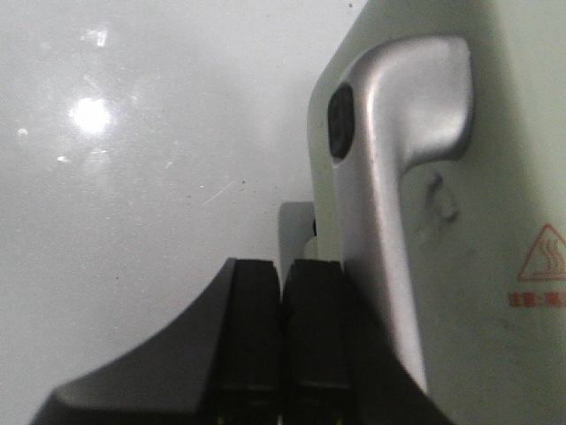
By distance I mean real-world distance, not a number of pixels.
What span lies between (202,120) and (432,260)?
0.816 feet

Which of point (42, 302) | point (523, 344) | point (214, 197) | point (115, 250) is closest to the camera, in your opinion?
point (523, 344)

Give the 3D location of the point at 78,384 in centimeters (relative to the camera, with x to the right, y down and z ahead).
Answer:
(-3.0, 2.7, 6.4)

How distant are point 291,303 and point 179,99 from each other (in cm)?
27.2

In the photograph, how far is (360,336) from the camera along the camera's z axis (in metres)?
0.084

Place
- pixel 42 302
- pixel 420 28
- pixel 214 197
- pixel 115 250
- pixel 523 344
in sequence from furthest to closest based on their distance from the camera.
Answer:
pixel 214 197, pixel 115 250, pixel 42 302, pixel 420 28, pixel 523 344

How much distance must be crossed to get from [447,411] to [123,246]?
23.2 cm

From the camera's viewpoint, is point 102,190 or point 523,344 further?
point 102,190

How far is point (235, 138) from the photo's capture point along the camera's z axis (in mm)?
345

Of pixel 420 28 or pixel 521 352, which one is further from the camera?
pixel 420 28

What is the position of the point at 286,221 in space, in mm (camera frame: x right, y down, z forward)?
(2, 21, 341)

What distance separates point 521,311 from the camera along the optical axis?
0.099 metres

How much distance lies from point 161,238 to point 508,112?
0.248m

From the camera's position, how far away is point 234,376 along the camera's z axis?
73 millimetres

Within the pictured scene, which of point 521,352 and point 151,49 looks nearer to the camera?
point 521,352

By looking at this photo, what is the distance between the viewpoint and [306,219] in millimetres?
348

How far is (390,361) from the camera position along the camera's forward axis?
0.256 feet

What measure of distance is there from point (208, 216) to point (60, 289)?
105 mm

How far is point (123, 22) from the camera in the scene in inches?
13.23

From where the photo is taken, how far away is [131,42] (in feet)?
1.096

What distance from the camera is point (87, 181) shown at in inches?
11.65

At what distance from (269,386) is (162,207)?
253mm

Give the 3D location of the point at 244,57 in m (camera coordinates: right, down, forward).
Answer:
(-0.033, -0.115, 0.367)
